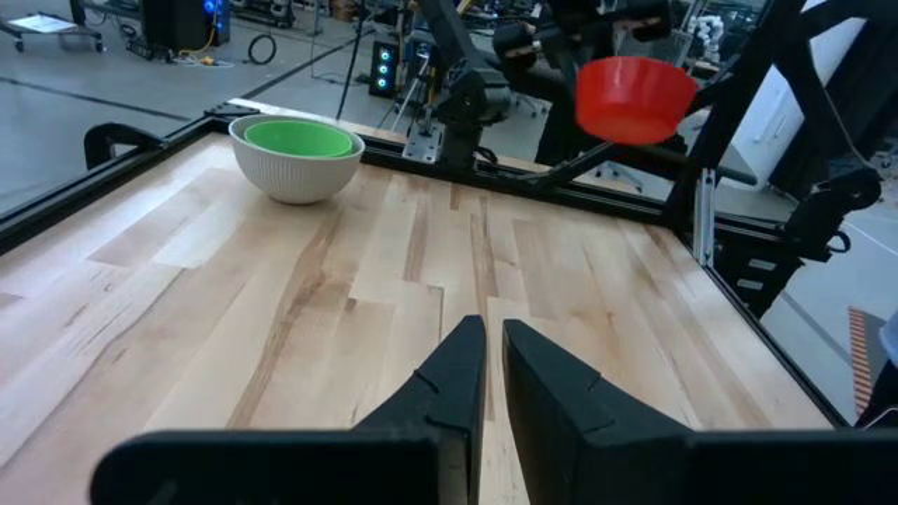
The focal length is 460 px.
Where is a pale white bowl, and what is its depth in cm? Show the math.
Pixel: (288, 171)
Edge pixels: (233, 150), (355, 171)
Apparent size = sqrt((355 - 233)^2 + (171 - 150)^2) = 124 px
Actual size: about 12.9 cm
Depth = focal length * actual size / apparent size = 460 * 12.9 / 124 = 47.9 cm
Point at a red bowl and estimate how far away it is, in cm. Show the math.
Pixel: (637, 97)
Edge pixels: (574, 101), (691, 101)
Apparent size = 691 - 574 = 117 px
Actual size: about 10.7 cm
Depth = focal length * actual size / apparent size = 460 * 10.7 / 117 = 42.1 cm
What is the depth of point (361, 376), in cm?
33.8
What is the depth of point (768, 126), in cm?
362.3
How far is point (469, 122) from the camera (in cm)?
64.1
